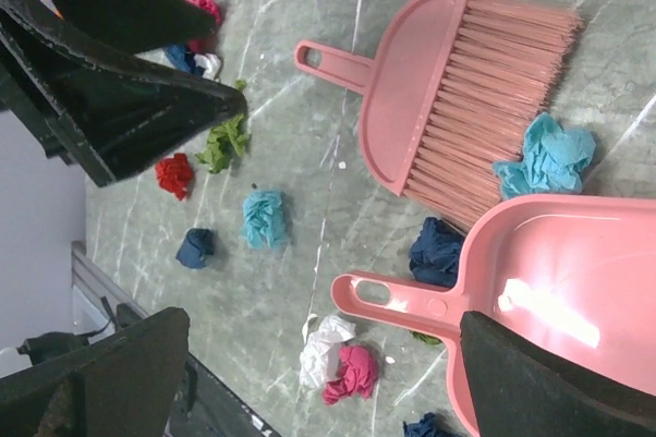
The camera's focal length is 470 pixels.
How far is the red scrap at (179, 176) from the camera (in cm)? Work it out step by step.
Real span ~ 3.6 cm
Edge pixels: (159, 185), (193, 171)
Apparent span = sqrt((193 - 159)**2 + (185 - 171)**2) = 37 px
Depth = focal length * real span / apparent span = 470 * 3.6 / 37 = 45.7 cm
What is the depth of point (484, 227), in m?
0.25
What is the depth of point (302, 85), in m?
0.36
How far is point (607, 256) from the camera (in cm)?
22.9
